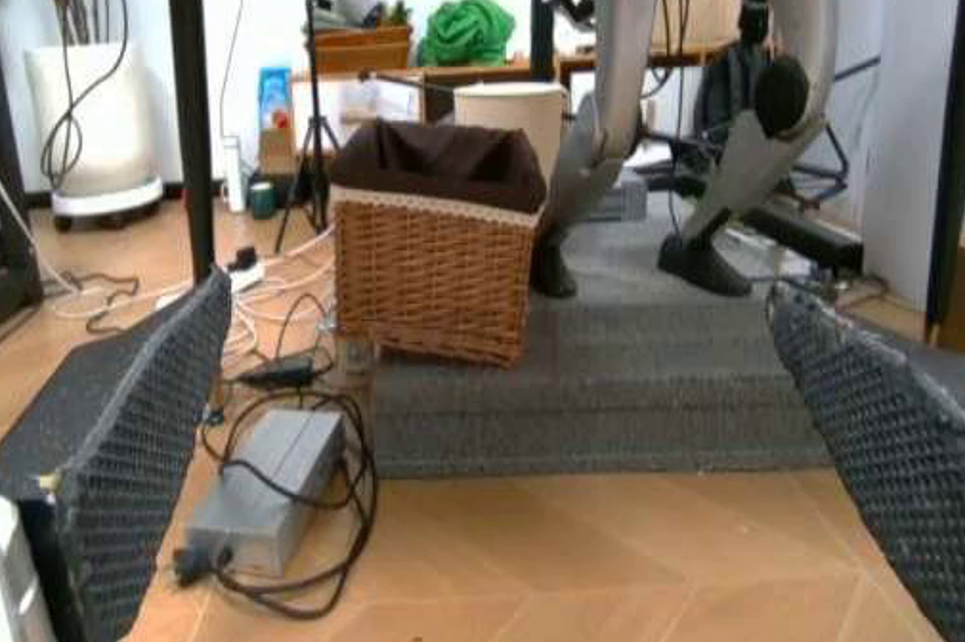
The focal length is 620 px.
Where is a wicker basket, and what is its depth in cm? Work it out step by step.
Pixel: (430, 270)
Edge pixels: (337, 266), (527, 289)
Size in the image = sqrt((527 - 337)^2 + (289 - 266)^2) = 191 px
Real size: about 28.7 cm
Depth = focal length * real size / size in the image = 620 * 28.7 / 191 = 93.2 cm
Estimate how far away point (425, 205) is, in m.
0.90
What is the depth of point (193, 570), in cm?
78.0
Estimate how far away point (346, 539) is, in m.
0.83
